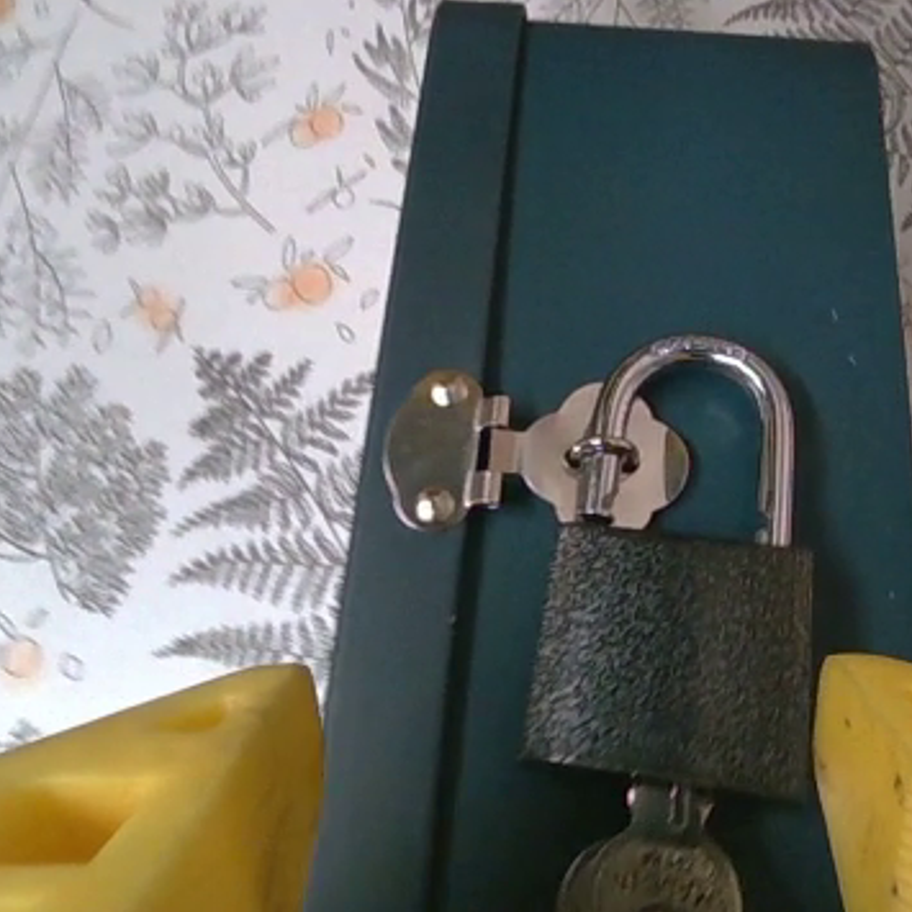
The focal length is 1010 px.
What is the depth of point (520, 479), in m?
0.135
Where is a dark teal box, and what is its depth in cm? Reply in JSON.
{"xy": [630, 199], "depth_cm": 15.5}
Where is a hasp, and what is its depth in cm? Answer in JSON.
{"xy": [473, 445], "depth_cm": 13.3}
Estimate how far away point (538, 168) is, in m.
0.157
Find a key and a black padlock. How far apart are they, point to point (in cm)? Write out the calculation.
Key: at (656, 897), depth ≈ 10.6 cm
Black padlock: at (671, 648), depth ≈ 11.4 cm
Offset across the image ≈ 2.4 cm
Depth offset = 11.4 - 10.6 = 0.8 cm
Straight-line distance = √(offset across the image² + depth offset²) = √(2.4² + 0.8²) = 2.5 cm
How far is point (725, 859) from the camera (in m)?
0.108
